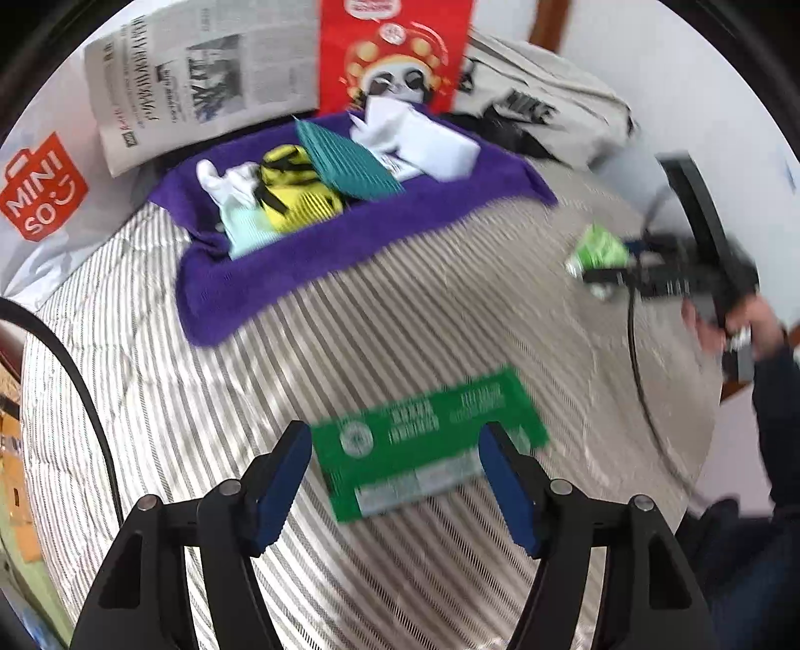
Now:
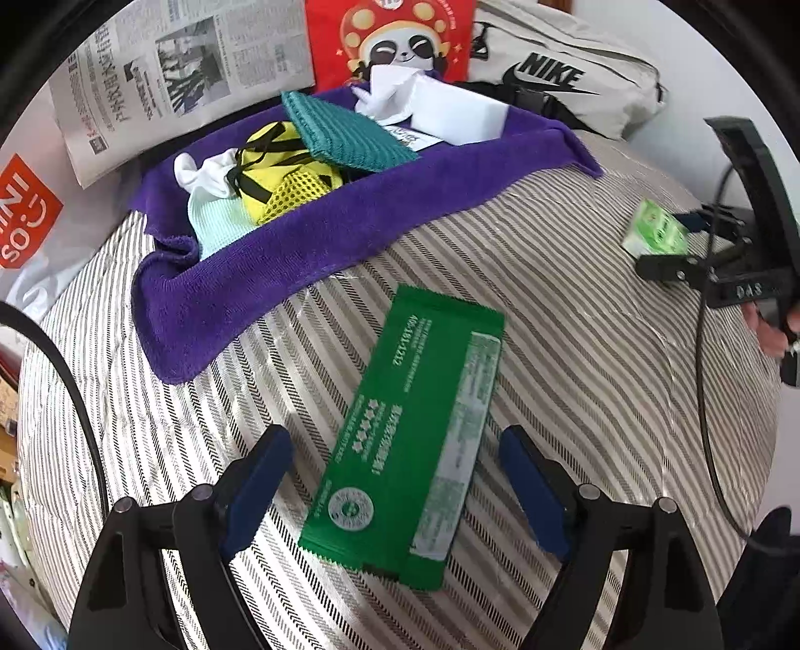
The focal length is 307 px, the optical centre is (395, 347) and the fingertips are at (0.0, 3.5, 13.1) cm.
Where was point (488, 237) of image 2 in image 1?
[450, 255]
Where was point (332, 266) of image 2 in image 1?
[331, 267]
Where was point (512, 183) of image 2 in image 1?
[475, 210]
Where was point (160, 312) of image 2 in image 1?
[201, 293]
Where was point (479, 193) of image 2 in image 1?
[446, 218]
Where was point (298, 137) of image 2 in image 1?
[310, 162]
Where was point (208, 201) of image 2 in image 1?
[236, 208]
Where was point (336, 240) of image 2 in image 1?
[336, 250]
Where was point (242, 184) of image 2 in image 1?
[265, 197]
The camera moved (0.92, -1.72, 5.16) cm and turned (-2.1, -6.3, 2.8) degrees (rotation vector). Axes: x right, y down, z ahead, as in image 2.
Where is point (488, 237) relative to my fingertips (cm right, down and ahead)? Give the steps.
Same point in image 1: (450, 255)
Lens distortion: small
Corrected for the turn = (450, 255) rotated by (2.1, 6.3, -2.8) degrees = (481, 237)
Parallax in x = 481 - 488 = -7 px, too small to triangulate
Depth by eye ≈ 17.1 cm
Right of the camera ≈ 5.6 cm
Down from the camera ≈ -6.6 cm
From the fingertips = (right, down, depth) - fingertips = (5.6, -6.6, 17.1) - (0.0, 3.5, 13.1) = (5.6, -10.1, 4.0) cm
Between the fingers? no
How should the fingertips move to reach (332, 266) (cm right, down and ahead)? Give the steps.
Same point in image 1: (331, 267)
Lens distortion: small
Corrected for the turn = (331, 267) rotated by (2.1, 6.3, -2.8) degrees = (361, 259)
Parallax in x = 361 - 332 = 29 px
Pixels from centre = 361 - 395 = -34 px
Depth = (focal length * move right - pixels from centre * move ahead) / parallax = (307 * 0.92 - (-34) * 5.16) / 29 = (282.44 - (-175.44)) / 29 = 457.88 / 29 = 15.8 cm
Right of the camera ≈ -3.4 cm
Down from the camera ≈ -4.3 cm
From the fingertips = (right, down, depth) - fingertips = (-3.4, -4.3, 15.8) - (0.0, 3.5, 13.1) = (-3.4, -7.8, 2.7) cm
Between the fingers? no
